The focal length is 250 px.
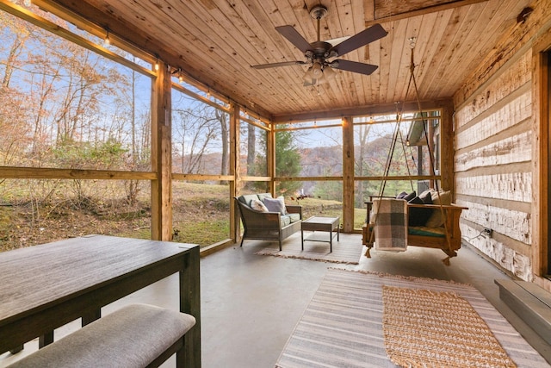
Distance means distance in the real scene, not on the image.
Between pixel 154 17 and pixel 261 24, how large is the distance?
3.69 feet

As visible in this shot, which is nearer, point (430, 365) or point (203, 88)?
point (430, 365)

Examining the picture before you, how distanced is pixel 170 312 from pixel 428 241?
310 cm

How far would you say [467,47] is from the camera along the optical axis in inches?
129

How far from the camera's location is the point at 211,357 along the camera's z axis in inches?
64.1

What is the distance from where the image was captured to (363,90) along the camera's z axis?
4691 millimetres

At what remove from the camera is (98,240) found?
1.47m

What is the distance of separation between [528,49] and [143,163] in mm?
4552

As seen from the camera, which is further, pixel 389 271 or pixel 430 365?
pixel 389 271

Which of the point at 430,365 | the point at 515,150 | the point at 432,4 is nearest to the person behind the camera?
the point at 430,365

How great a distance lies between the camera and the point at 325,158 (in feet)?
20.0

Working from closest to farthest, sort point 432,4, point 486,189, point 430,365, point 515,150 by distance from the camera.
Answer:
point 430,365
point 432,4
point 515,150
point 486,189

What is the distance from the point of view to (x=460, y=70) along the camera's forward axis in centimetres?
391

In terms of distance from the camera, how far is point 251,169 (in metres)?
5.75

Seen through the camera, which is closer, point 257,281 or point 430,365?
point 430,365

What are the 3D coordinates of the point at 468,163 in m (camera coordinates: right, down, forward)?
(3.31, -0.35, 4.28)

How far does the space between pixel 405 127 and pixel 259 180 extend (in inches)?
140

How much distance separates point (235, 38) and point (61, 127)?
2062 millimetres

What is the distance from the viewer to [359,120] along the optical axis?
577cm

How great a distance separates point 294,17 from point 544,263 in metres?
3.52

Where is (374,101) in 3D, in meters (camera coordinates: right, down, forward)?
(2.10, -1.76, 5.32)

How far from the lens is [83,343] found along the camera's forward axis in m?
0.93

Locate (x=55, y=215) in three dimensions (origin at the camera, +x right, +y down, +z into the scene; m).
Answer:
(-2.10, 0.30, 2.38)
